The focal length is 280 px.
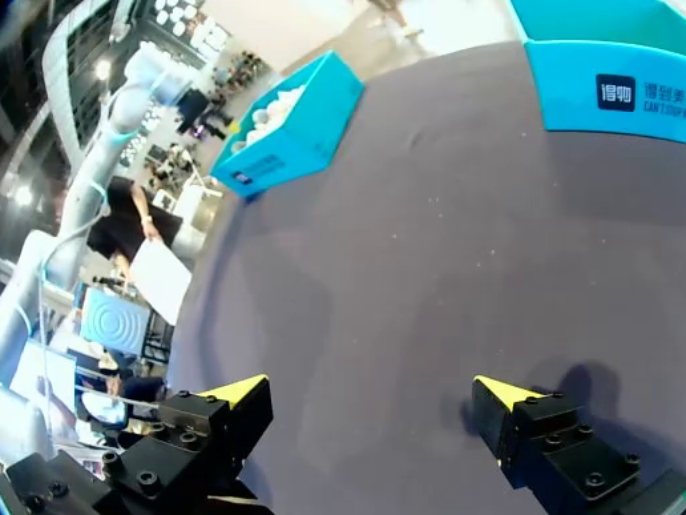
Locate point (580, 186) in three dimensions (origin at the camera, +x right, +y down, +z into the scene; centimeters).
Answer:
(26.9, -9.0, 22.9)

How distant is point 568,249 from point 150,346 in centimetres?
395.1

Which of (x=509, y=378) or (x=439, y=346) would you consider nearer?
(x=509, y=378)

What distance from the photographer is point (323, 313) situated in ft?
1.321

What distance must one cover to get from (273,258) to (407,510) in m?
0.485

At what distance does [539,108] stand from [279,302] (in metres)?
0.535

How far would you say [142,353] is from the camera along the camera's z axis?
2515 mm

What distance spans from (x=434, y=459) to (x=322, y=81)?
0.693 m

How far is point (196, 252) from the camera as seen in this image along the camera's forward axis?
1.396 metres

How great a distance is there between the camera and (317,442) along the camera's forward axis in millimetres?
319

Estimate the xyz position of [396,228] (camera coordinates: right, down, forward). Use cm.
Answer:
(7.4, -4.1, 38.0)

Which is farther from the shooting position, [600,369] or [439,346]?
[439,346]

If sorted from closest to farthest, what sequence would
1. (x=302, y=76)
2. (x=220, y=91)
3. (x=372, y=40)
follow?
(x=302, y=76) < (x=372, y=40) < (x=220, y=91)

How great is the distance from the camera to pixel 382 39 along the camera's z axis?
2.955 metres

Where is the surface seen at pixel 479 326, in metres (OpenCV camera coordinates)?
(0.139, 0.070, 0.256)

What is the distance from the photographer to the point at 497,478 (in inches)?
6.78

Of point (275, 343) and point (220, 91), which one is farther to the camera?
point (220, 91)

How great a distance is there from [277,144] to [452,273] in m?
0.420

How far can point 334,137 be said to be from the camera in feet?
1.867

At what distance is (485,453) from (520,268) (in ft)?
0.637

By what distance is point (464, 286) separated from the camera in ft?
0.932

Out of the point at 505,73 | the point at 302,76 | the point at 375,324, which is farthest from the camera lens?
the point at 302,76

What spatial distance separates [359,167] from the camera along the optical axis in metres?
0.493
